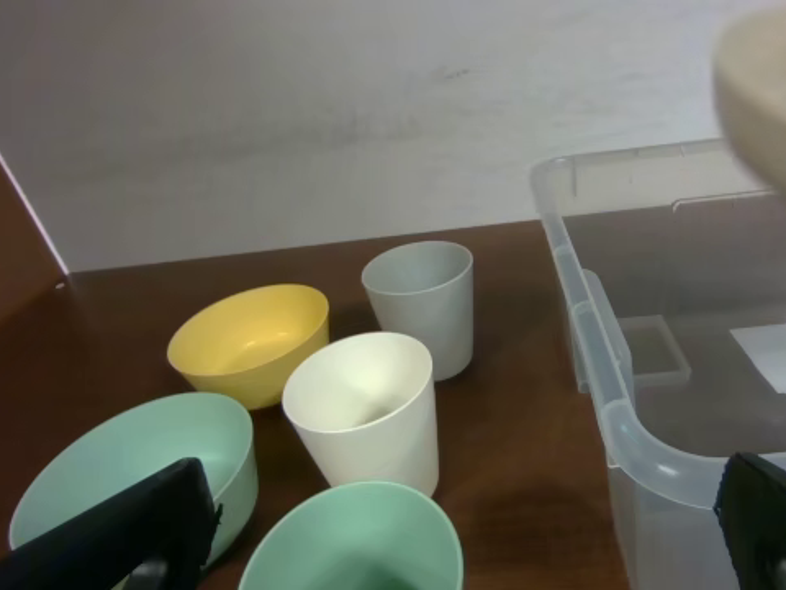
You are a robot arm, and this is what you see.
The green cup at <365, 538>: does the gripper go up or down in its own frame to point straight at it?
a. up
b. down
b.
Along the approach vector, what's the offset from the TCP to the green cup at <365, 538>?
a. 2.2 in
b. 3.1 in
b.
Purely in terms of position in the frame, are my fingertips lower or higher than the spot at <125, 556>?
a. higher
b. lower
a.
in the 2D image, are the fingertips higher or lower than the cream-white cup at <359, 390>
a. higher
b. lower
b.
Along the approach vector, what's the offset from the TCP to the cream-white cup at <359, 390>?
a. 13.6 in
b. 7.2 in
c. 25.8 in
b.
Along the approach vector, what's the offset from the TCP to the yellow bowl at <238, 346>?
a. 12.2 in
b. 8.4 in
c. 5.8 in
a.
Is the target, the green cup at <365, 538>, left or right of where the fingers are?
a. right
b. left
b.
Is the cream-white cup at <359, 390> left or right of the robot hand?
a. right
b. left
b.
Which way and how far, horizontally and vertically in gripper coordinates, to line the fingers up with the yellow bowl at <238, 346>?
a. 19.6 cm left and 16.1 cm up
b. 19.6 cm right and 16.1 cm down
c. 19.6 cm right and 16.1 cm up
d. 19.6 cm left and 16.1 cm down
d.
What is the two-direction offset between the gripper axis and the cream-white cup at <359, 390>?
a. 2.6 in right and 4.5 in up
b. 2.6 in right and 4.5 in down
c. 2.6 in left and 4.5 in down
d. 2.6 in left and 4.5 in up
c.
